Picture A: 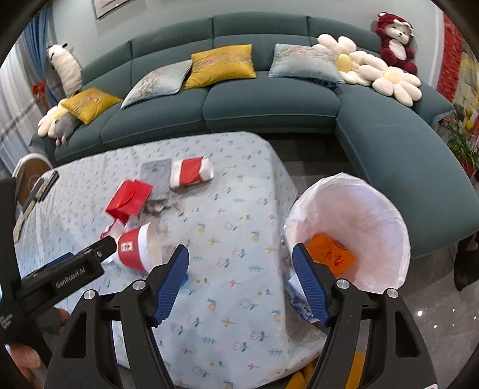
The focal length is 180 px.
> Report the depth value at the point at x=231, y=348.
203 mm
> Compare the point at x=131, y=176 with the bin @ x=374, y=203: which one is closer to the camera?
the bin @ x=374, y=203
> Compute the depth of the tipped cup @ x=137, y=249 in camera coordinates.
256 mm
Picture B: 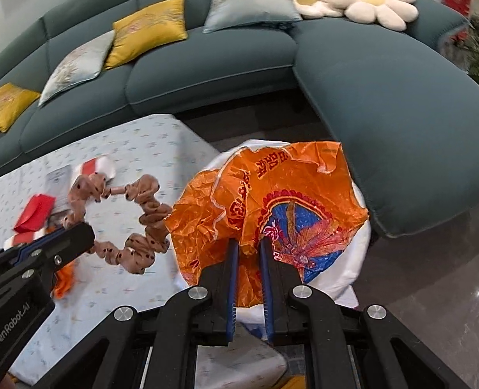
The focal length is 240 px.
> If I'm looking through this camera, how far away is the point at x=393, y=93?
511 mm
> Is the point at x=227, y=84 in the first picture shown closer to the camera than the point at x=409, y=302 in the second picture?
no
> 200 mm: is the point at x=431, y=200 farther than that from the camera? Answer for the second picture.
yes
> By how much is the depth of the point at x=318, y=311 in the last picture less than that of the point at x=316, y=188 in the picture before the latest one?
248 mm
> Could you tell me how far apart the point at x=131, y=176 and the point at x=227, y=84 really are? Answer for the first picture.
745 mm
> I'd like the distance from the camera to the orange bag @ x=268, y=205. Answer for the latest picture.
128 mm
